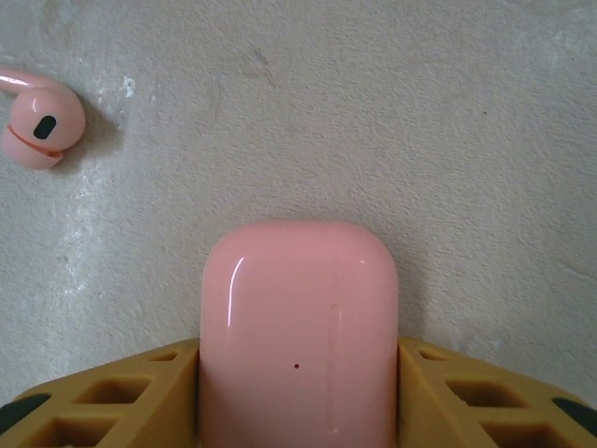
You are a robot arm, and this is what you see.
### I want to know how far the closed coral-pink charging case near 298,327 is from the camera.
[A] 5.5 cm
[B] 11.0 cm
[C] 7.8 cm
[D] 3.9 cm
[C] 7.8 cm

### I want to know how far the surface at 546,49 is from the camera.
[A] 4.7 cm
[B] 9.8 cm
[B] 9.8 cm

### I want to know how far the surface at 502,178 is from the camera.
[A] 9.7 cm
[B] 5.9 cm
[A] 9.7 cm

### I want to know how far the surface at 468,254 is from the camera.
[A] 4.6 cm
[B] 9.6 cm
[B] 9.6 cm

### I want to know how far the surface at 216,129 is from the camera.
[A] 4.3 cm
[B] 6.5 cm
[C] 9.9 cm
[C] 9.9 cm

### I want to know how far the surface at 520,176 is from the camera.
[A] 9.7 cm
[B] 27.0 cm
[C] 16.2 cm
[A] 9.7 cm

